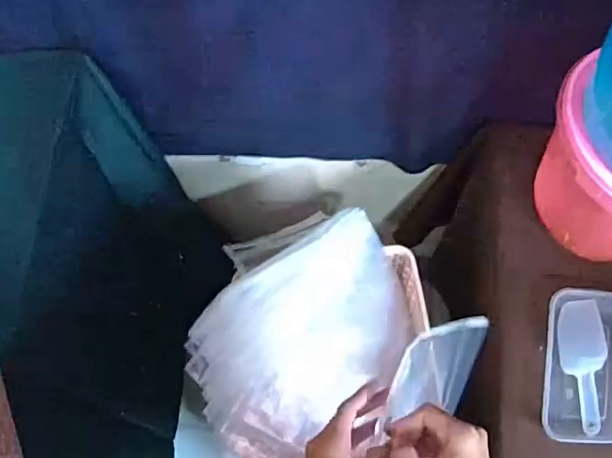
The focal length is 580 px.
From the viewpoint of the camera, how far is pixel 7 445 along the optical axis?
1.533 ft

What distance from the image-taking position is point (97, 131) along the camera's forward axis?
0.74 meters

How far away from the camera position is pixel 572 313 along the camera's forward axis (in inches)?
23.33

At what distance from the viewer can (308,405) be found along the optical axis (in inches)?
25.86

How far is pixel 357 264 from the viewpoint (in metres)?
0.68

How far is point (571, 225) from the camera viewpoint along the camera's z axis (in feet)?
2.12

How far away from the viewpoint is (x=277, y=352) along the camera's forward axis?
25.72 inches
